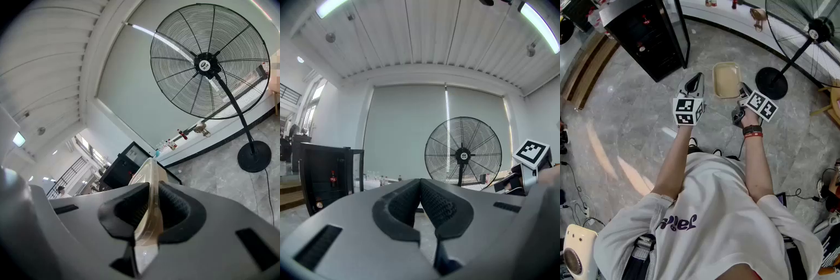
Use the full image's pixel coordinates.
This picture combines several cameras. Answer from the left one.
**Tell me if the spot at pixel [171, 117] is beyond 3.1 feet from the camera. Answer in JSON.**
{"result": true}

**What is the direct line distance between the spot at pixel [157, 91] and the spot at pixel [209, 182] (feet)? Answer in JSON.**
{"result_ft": 5.5}

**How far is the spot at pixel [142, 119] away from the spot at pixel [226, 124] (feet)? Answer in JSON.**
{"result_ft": 5.2}

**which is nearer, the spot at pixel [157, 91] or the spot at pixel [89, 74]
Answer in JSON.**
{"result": "spot at pixel [157, 91]"}

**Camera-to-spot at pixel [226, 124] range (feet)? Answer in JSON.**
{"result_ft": 2.5}

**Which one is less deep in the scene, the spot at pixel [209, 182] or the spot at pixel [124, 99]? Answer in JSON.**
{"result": "spot at pixel [209, 182]"}

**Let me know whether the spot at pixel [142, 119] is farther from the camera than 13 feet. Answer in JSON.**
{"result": false}

